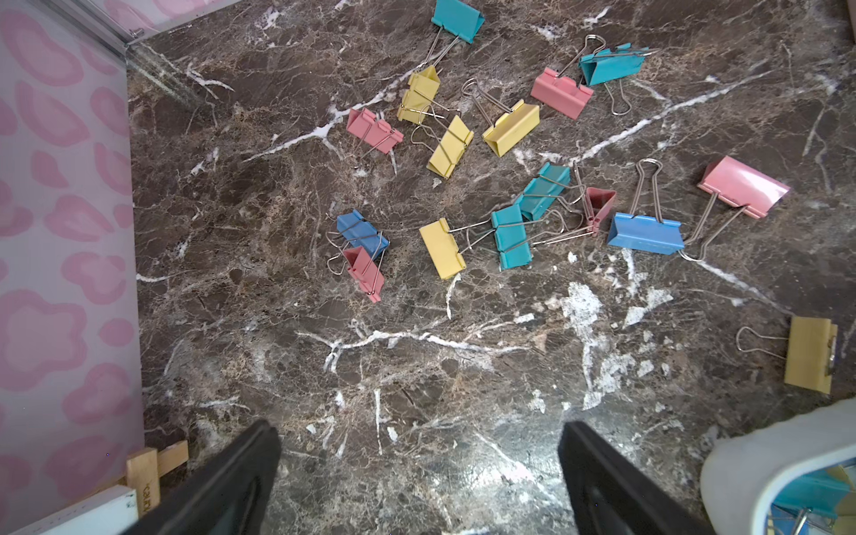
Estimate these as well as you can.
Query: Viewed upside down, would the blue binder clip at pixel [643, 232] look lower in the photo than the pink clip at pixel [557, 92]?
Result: No
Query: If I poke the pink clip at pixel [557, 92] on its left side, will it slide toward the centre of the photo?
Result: No
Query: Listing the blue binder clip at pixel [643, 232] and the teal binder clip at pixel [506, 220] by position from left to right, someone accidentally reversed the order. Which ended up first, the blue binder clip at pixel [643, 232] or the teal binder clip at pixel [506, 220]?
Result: The blue binder clip
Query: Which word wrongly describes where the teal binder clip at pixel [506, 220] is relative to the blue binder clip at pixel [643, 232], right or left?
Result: Right
